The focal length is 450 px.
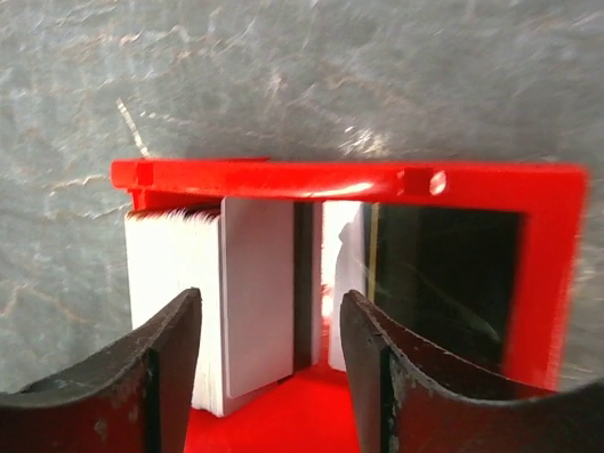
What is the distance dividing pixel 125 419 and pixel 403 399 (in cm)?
4.9

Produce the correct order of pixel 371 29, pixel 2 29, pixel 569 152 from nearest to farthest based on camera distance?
pixel 569 152 → pixel 371 29 → pixel 2 29

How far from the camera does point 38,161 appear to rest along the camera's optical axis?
0.291 meters

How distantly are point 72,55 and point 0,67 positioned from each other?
74 mm

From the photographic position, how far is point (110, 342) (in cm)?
28.7

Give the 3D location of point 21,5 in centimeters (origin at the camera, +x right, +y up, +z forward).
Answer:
(-17.7, 14.0, 27.6)

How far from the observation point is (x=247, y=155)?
0.222 m

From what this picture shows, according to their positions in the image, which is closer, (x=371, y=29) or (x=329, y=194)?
(x=329, y=194)

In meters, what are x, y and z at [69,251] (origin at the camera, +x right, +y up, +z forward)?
(-0.157, -0.017, 0.291)

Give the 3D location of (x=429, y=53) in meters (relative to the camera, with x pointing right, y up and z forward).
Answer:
(0.050, 0.068, 0.180)

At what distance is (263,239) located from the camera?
182 mm

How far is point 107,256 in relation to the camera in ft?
0.903

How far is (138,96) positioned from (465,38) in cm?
16.8

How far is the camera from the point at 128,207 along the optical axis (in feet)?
0.858

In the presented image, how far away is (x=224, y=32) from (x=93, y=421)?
0.199 m

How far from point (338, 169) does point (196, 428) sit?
12.8 cm

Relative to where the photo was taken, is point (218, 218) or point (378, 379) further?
point (218, 218)

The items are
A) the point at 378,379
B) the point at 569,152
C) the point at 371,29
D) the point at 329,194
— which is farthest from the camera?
the point at 371,29

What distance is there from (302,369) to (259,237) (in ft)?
0.245

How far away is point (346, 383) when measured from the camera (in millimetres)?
213

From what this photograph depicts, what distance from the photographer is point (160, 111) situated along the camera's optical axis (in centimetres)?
24.1

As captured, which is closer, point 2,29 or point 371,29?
point 371,29

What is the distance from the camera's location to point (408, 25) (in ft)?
0.598
